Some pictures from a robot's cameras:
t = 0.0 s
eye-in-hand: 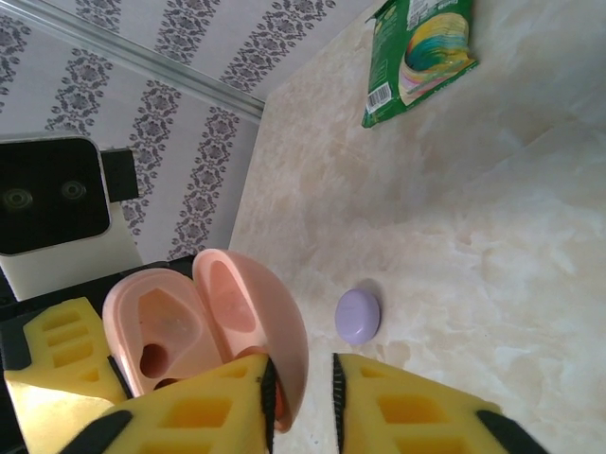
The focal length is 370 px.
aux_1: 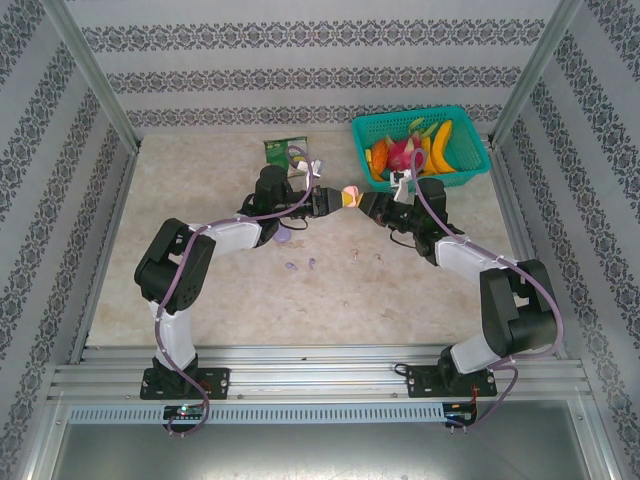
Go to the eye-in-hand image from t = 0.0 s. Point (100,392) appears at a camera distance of nine centimetres.
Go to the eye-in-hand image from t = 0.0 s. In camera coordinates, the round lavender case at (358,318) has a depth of thirty-two centimetres.
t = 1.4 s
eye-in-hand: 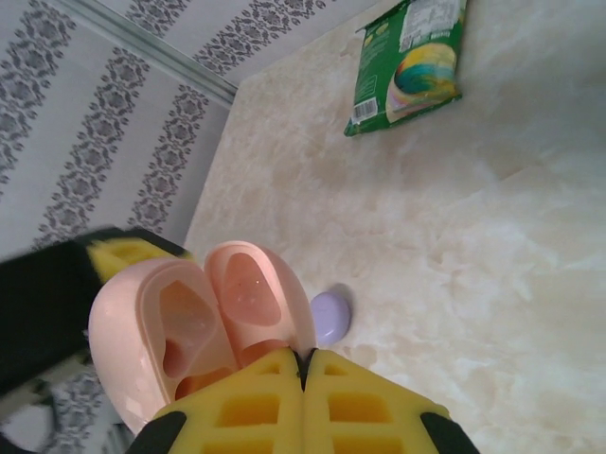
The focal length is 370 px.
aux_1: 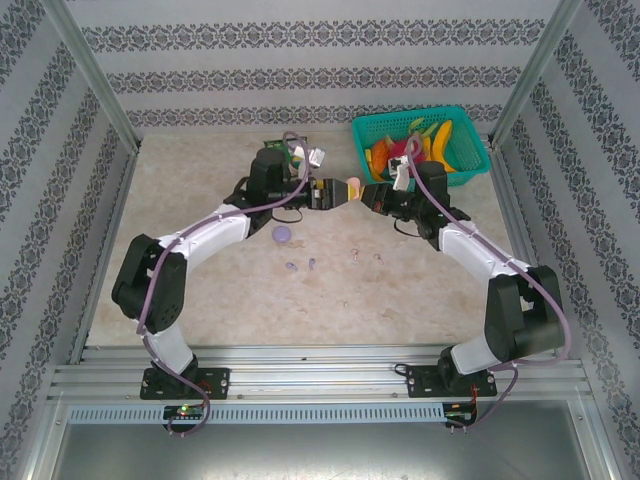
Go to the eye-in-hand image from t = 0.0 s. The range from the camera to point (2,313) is thirteen centimetres.
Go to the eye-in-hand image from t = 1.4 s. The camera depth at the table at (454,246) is twenty-nine centimetres.
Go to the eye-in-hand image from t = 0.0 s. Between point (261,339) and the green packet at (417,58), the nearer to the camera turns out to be point (261,339).
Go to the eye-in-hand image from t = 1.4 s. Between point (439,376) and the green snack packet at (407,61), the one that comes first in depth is point (439,376).
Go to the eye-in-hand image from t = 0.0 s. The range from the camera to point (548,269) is twenty-one centimetres.
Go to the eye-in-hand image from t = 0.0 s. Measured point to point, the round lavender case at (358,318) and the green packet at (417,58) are twenty-four centimetres apart.
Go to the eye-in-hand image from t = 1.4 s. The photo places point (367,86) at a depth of thirty-nine centimetres.
